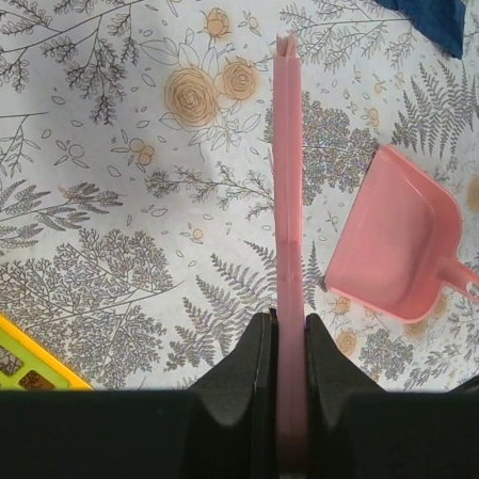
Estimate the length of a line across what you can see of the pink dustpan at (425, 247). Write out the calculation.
True size ≈ 14.3 cm
Edge pixels: (396, 317), (448, 193)
Apparent size = √((448 − 396)² + (317 − 193)²) = 134 px
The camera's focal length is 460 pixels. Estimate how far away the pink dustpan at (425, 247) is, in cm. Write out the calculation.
Depth = focal length × true size ÷ apparent size = 460 × 14.3 ÷ 134 = 49.1 cm
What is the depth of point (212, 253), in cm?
33.8
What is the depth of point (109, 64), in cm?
27.7
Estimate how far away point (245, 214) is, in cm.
35.1
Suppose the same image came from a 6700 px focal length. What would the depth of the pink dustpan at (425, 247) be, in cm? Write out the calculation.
Depth = focal length × true size ÷ apparent size = 6700 × 14.3 ÷ 134 = 715.0 cm
